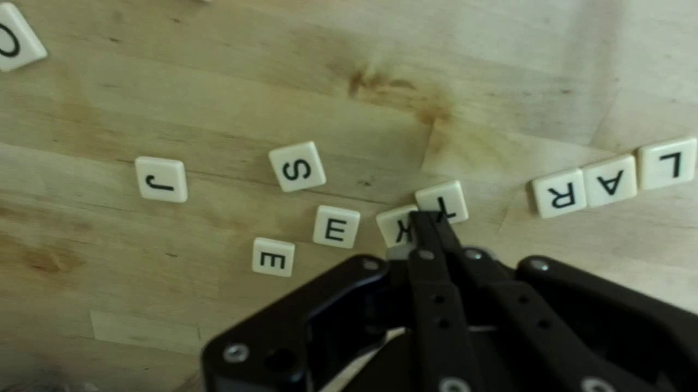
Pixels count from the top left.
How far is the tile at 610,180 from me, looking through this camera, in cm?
15.9 centimetres.

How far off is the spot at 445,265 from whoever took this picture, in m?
0.120 metres.

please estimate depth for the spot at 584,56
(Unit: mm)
139 millimetres.

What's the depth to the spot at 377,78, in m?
0.145 metres.

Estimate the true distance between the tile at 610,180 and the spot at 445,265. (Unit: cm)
8.8 centimetres.

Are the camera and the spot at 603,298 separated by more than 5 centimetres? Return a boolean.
True

